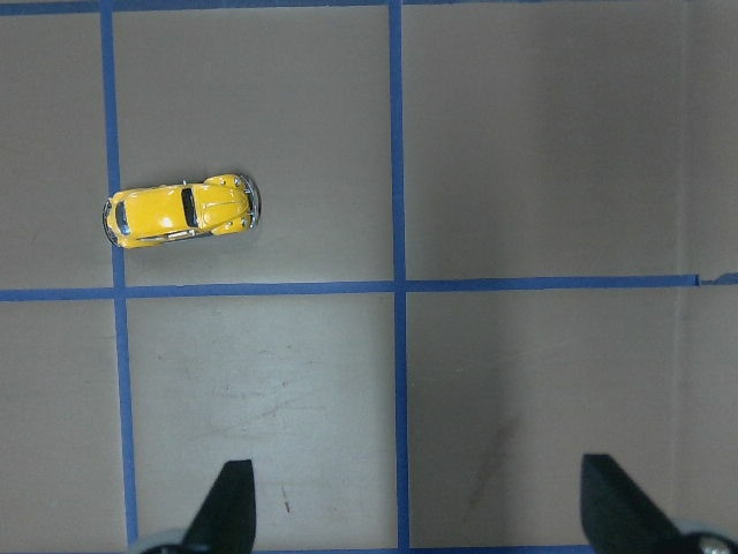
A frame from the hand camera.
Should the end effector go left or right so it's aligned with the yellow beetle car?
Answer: left
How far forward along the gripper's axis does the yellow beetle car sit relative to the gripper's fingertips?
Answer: 27.8 centimetres
